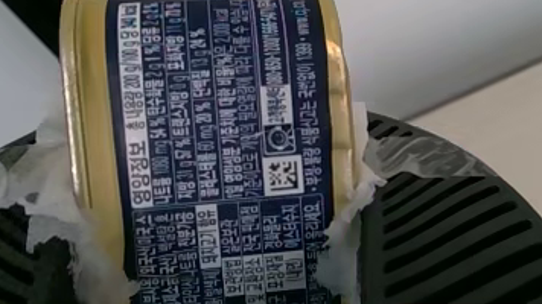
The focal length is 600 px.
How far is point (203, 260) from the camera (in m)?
0.100
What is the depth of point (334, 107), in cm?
10.1
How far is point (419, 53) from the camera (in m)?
0.551
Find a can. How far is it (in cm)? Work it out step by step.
Location: (207, 99)
Edge pixels: (96, 231), (345, 203)
Size in pixels = √((345 - 96)² + (231 - 203)²) = 251 px
Physical size ≈ 4.2 cm
Distance from the camera = focal length · physical size / size in pixels = 600 · 4.2 / 251 = 10.0 cm
